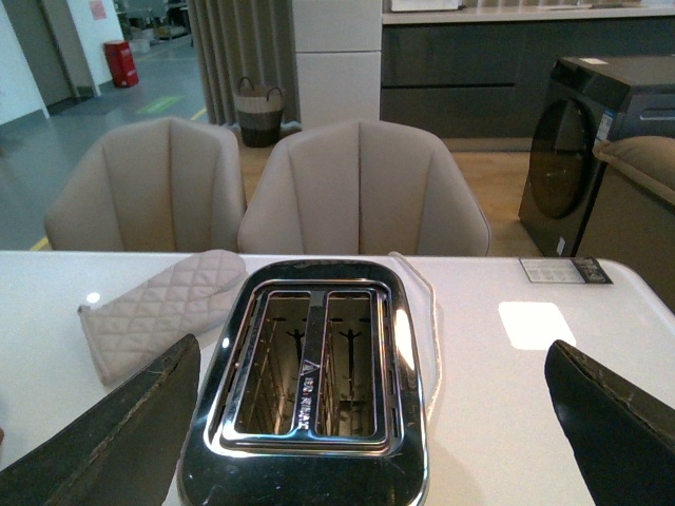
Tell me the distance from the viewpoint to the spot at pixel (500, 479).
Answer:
That's 42.1 centimetres.
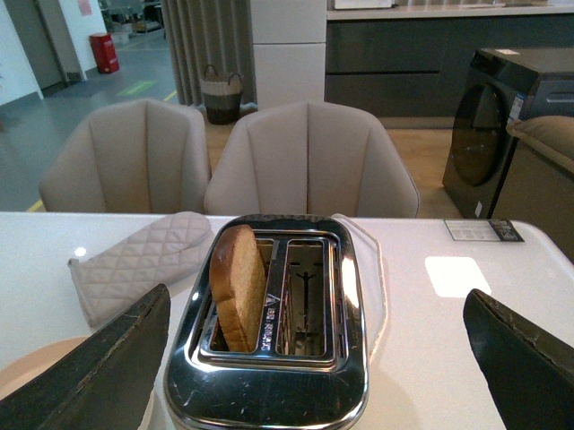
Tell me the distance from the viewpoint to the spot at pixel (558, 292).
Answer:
That's 57.6 centimetres.
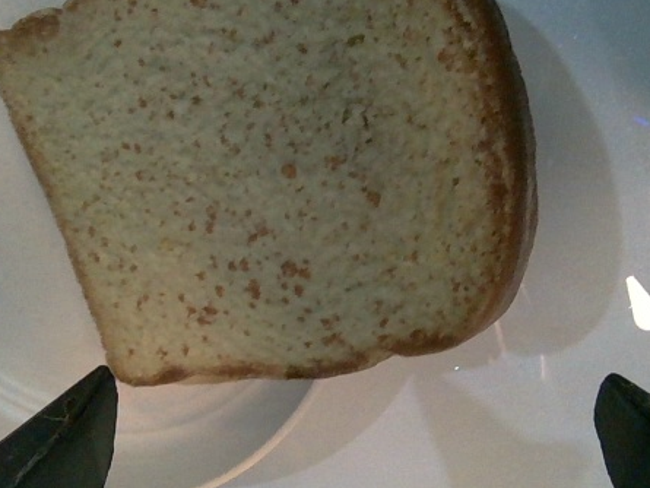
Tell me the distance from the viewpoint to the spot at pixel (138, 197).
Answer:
That's 15.3 centimetres.
